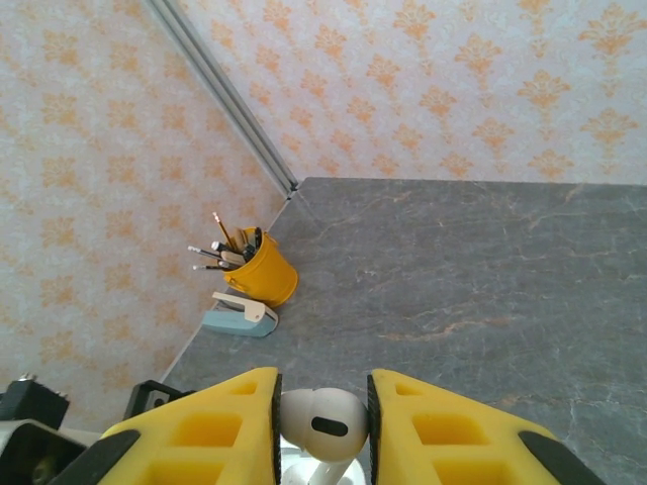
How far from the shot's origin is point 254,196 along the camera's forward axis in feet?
3.003

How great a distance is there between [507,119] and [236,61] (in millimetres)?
497

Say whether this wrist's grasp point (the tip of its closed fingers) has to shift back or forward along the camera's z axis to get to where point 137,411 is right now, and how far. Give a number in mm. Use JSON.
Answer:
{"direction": "forward", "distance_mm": 96}

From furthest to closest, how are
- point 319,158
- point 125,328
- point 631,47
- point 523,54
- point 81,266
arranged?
point 319,158, point 125,328, point 81,266, point 523,54, point 631,47

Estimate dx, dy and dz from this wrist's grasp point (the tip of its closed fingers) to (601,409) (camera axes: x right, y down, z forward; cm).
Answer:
(27.4, 13.6, 30.0)

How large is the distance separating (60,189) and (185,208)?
219 mm

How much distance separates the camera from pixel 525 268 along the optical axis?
53.0 cm

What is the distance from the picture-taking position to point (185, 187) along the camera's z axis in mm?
782

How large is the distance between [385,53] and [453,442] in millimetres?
592

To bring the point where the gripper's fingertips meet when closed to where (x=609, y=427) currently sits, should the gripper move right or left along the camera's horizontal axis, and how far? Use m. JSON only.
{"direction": "right", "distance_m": 0.274}

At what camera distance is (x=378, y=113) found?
67.0 centimetres

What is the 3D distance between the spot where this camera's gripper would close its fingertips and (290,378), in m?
0.525

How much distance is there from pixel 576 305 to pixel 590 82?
267 mm

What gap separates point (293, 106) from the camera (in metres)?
0.764

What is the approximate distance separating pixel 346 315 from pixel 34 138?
21.28 inches

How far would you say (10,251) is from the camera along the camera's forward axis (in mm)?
578

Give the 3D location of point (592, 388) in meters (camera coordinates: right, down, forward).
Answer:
(0.277, 0.156, 0.408)

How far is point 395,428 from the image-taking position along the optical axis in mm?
64

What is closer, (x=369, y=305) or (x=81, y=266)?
(x=369, y=305)

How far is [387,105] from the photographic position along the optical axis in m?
0.646

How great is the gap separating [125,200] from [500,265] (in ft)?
2.057

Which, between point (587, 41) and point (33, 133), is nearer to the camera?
point (587, 41)

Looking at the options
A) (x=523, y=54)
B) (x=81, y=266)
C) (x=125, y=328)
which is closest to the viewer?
(x=523, y=54)

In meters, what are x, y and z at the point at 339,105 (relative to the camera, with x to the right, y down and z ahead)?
(0.021, -0.238, 0.702)

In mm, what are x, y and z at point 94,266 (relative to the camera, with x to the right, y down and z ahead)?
(-398, 46, 670)

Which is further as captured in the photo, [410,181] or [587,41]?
[410,181]

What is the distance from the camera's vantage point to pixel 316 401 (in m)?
0.087
